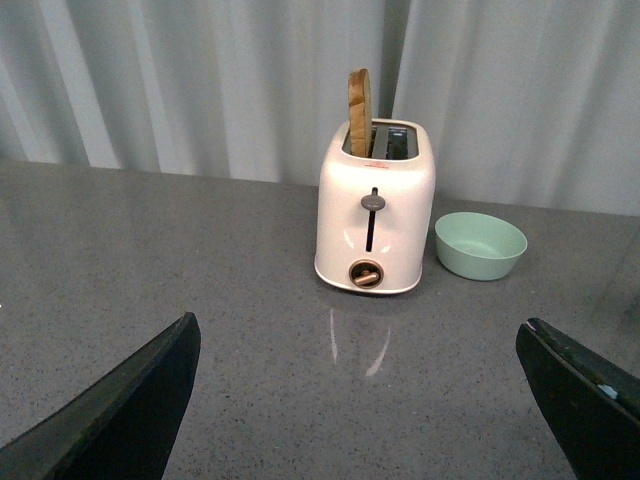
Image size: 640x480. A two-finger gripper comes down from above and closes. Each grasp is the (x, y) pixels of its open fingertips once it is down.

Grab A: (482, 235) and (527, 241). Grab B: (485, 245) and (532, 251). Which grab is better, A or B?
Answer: B

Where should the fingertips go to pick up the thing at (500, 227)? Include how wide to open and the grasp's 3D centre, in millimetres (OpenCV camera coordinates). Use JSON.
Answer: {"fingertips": [[492, 253], [535, 255]], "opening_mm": 58, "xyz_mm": [264, 13, 539]}

